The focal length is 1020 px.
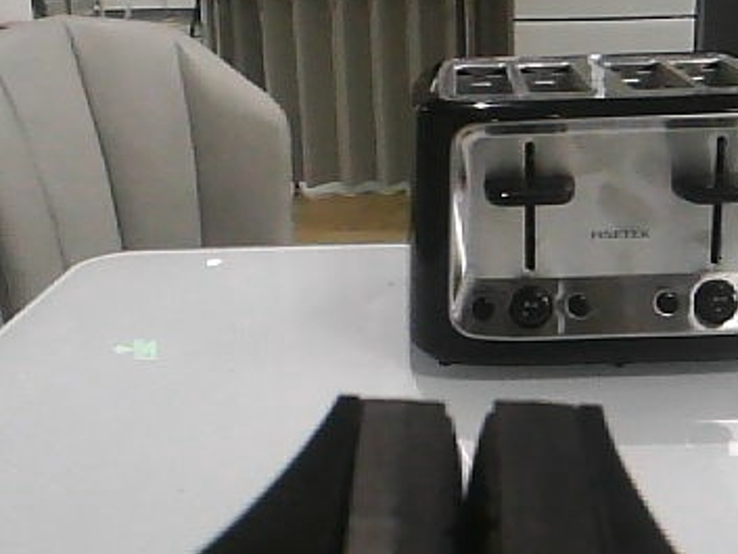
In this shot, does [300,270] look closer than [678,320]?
No

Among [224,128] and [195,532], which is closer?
[195,532]

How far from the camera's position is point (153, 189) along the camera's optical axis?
5.263 ft

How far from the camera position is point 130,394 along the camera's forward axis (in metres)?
0.662

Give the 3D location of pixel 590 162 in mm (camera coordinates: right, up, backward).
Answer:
(132, 69, -602)

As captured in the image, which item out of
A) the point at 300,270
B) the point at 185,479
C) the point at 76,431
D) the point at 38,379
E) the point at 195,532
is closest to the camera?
the point at 195,532

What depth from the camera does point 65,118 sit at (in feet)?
5.040

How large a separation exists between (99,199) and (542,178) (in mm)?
1091

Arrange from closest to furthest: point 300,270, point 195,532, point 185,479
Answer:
point 195,532 → point 185,479 → point 300,270

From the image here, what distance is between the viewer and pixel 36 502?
1.775 ft

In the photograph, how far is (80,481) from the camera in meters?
0.559

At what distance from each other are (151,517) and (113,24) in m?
1.225

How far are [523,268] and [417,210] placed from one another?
0.247ft

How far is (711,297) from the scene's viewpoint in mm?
617

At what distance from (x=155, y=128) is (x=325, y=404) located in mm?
1053

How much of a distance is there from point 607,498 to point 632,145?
52.8cm

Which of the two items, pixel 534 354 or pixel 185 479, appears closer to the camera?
pixel 185 479

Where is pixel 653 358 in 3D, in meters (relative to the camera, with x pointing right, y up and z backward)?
(0.178, -0.051, -0.631)

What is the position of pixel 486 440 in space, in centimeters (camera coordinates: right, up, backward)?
(1.2, -1.7, -10.8)

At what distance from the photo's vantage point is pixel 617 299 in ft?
2.045

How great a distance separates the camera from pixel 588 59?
0.774 m

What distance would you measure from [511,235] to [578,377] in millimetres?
100

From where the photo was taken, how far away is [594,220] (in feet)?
2.012
